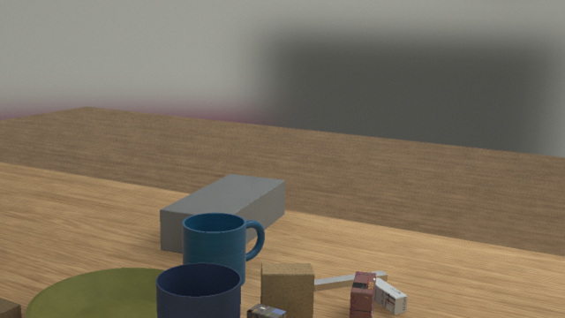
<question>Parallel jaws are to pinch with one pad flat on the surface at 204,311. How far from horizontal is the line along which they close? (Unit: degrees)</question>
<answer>1</answer>
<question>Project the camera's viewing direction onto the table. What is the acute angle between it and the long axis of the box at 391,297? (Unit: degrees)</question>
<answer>27</answer>
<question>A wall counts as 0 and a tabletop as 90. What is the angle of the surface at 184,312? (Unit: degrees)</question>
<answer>1</answer>
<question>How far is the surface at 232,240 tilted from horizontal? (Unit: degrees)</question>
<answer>90</answer>
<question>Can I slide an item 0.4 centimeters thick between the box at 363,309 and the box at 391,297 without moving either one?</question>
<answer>yes</answer>
